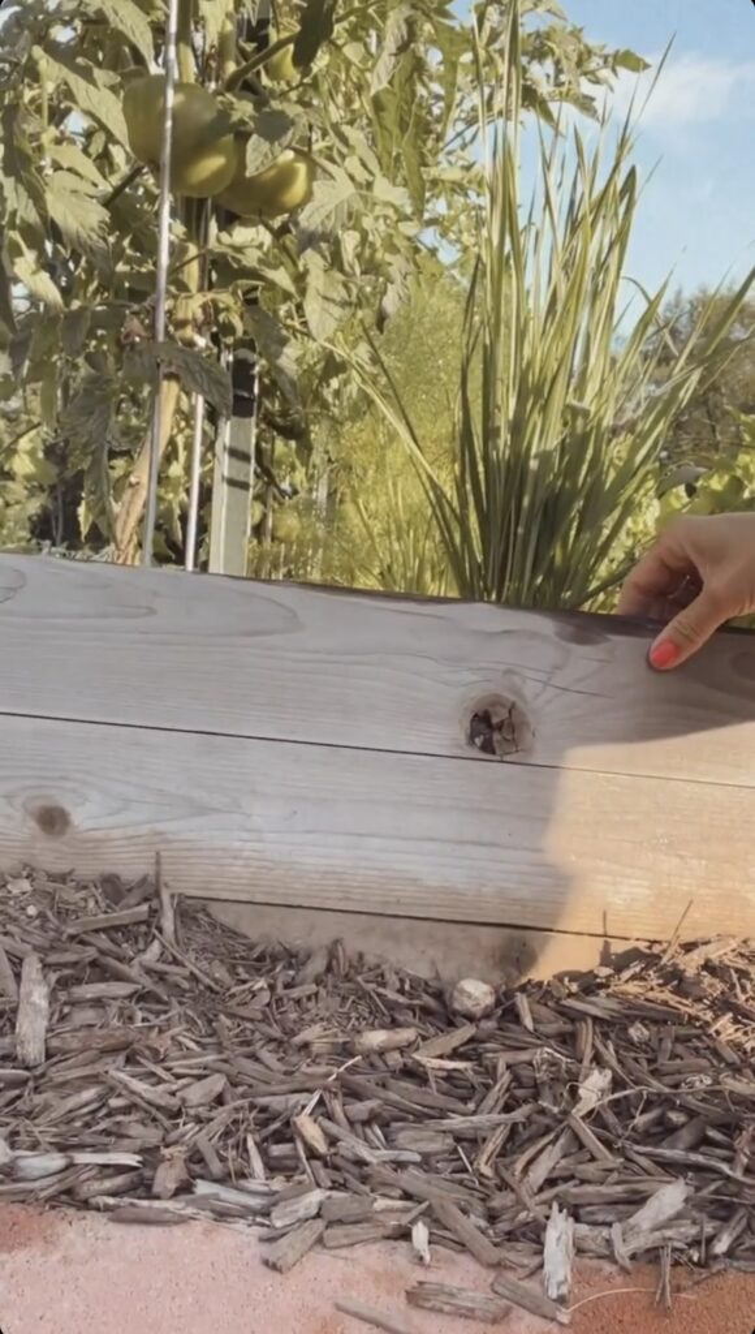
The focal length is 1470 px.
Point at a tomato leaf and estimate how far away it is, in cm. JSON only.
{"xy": [91, 94], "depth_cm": 96.9}
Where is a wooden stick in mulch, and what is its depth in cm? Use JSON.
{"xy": [33, 1014], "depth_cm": 84.7}
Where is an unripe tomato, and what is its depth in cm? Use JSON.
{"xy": [188, 140], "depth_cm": 98.8}
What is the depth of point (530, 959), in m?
0.972
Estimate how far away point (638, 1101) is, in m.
0.858
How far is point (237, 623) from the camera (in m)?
0.953
